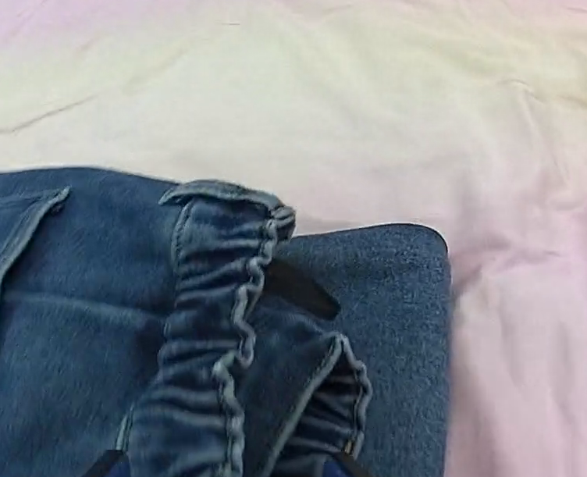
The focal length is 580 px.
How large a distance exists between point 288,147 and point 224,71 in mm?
104

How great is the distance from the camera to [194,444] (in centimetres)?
13.6

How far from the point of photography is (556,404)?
0.771 feet

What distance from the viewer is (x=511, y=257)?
0.288 meters

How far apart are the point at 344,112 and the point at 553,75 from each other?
149 millimetres

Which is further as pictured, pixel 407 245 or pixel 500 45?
pixel 500 45

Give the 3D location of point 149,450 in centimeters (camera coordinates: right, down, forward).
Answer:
(-3.6, 5.3, 13.6)

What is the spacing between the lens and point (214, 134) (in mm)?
383

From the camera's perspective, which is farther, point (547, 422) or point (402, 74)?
point (402, 74)

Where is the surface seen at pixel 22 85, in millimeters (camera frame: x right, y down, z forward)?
(-250, -153, 492)

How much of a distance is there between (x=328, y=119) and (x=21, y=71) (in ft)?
1.086

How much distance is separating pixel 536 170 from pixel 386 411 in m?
0.173

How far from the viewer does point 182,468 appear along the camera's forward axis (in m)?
0.132

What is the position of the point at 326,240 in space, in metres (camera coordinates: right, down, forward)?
(0.017, 0.001, 0.298)

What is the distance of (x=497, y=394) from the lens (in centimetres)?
24.3

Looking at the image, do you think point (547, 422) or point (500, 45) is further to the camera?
point (500, 45)

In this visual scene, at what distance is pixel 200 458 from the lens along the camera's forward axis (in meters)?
0.134

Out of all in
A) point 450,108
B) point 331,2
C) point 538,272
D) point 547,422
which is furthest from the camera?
point 331,2

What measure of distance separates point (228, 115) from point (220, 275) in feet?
0.804

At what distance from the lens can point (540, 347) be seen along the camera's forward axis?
9.96 inches

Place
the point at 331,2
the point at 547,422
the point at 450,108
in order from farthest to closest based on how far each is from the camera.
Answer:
1. the point at 331,2
2. the point at 450,108
3. the point at 547,422

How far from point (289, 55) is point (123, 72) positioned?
142 millimetres

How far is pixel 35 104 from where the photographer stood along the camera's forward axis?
0.464 metres
